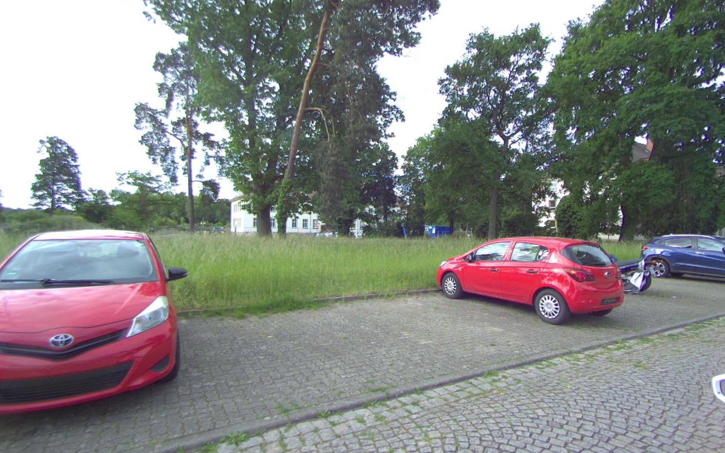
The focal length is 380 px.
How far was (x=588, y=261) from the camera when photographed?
262 inches

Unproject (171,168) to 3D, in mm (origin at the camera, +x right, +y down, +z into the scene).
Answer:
(-21853, -6387, 43292)

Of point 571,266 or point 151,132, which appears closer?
point 571,266

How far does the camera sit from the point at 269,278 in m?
8.18

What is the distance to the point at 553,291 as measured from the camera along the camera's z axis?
6604mm

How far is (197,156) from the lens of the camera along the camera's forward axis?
43.0 m

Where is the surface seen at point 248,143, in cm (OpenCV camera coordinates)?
(-864, -604, 2872)

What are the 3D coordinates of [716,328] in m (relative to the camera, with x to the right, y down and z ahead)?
(6.04, 1.67, 6.36)

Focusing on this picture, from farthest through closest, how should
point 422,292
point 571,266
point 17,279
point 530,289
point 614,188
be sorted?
point 614,188 → point 422,292 → point 530,289 → point 571,266 → point 17,279

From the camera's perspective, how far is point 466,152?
101ft

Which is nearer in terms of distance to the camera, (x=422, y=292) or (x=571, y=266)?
(x=571, y=266)

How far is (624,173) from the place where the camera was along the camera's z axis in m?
30.3

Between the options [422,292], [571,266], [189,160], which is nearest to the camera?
[571,266]

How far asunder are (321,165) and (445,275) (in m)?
16.5

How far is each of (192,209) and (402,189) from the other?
91.2ft

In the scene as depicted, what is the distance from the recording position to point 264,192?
30276 mm

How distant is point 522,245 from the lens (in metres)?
7.67

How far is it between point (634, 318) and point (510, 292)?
7.32 feet

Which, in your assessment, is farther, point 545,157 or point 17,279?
point 545,157

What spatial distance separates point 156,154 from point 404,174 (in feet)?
104

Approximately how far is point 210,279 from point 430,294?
4901mm

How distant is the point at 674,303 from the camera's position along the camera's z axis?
831cm

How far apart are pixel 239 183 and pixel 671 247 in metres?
27.5
